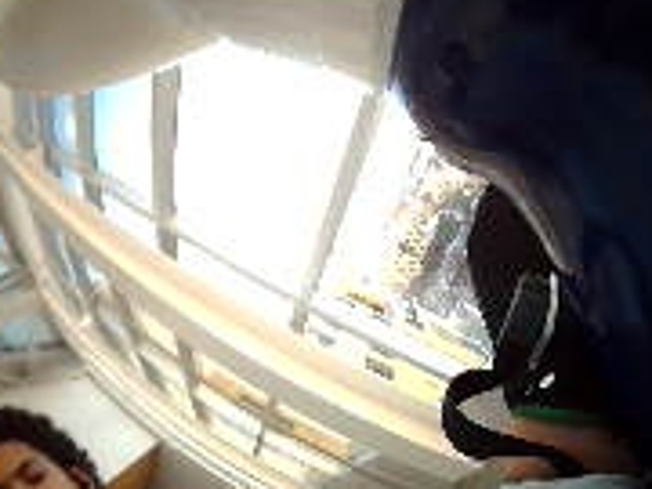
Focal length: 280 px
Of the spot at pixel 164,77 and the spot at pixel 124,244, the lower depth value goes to the spot at pixel 164,77.
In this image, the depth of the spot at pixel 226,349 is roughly 1.3 m.
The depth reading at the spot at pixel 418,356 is 1.5 m.
